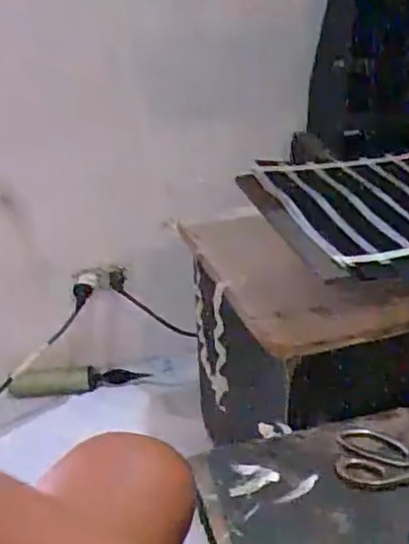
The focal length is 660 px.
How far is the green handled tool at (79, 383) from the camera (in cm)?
132.4
